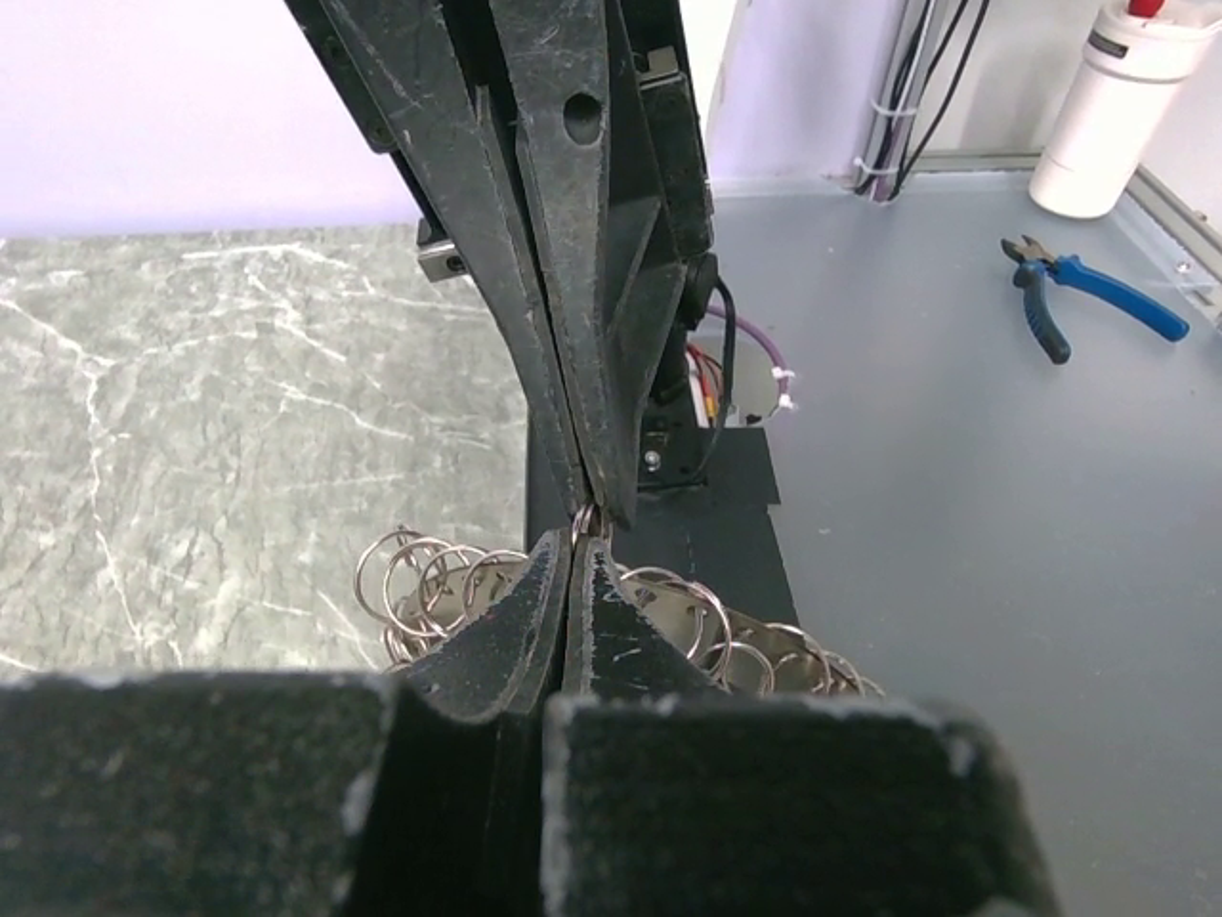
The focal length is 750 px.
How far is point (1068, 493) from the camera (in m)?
0.47
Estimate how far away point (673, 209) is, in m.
0.18
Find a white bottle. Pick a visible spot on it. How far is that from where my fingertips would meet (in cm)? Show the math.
Where the fingertips would meet: pixel (578, 552), depth ≈ 14.9 cm
White bottle: pixel (1138, 62), depth ≈ 58.1 cm
Forward = object depth - fingertip depth = 58.1 - 14.9 = 43.2 cm
Right of the fingertips ≈ 42.3 cm
Down from the fingertips ≈ -33.3 cm
Total distance = sqrt(forward^2 + right^2 + down^2) = sqrt(43.2^2 + 42.3^2 + (-33.3)^2) = 69.0 cm
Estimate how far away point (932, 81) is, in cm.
67.2
